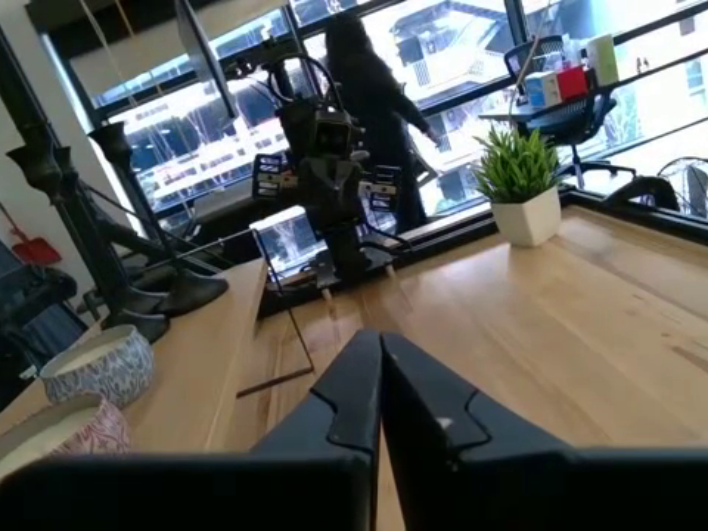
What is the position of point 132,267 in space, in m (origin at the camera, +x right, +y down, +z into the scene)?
(-0.372, 0.004, 0.783)

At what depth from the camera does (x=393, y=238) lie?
82.1 cm

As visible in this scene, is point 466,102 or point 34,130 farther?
point 466,102

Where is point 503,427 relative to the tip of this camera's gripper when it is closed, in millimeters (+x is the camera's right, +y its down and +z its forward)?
(13, 3, -46)

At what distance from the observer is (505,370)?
43.5cm

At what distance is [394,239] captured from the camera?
2.686 ft

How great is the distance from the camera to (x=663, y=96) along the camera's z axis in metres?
3.471

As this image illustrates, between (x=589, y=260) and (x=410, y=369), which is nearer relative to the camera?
(x=410, y=369)

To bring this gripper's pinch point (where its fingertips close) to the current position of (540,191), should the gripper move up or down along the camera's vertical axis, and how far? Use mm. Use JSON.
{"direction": "up", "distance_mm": 118}

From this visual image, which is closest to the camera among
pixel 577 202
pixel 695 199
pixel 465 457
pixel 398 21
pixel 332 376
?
pixel 465 457

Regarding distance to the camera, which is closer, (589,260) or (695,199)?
(589,260)

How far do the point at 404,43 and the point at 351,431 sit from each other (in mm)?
3770

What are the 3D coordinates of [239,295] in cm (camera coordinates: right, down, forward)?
(-9.9, 2.6, 41.2)

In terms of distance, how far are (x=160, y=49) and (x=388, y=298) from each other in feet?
11.394

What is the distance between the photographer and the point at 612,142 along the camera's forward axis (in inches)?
139.31

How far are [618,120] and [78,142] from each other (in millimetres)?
3933

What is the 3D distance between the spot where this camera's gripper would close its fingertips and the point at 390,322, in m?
0.502

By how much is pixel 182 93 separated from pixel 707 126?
380.6cm

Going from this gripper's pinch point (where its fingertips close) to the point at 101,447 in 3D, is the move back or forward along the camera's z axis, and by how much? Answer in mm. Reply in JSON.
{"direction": "forward", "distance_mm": 85}

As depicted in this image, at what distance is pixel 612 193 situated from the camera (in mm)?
667

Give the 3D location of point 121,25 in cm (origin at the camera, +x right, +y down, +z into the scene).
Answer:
(-166.6, -171.6, 333.1)

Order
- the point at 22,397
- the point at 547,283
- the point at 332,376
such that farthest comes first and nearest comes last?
the point at 547,283, the point at 22,397, the point at 332,376

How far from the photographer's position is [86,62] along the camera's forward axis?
3.370 m

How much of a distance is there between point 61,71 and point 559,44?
3249 mm

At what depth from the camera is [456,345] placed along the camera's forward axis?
1.649 ft

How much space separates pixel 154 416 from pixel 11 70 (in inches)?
24.87

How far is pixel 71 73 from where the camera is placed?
3368 millimetres
